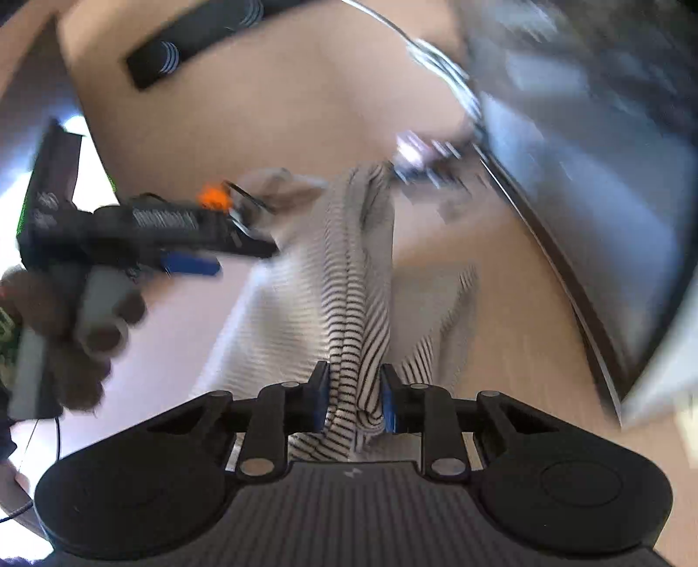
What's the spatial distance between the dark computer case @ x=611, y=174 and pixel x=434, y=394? ~0.166 m
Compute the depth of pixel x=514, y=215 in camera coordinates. It's about 0.311 m away.
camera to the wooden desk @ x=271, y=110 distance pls Roughly 0.414 m.
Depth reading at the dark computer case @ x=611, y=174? Looks like 0.135 m.
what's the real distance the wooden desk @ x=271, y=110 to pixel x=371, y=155 Approximately 0.166 m.
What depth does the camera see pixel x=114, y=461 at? Roughly 0.043 m.
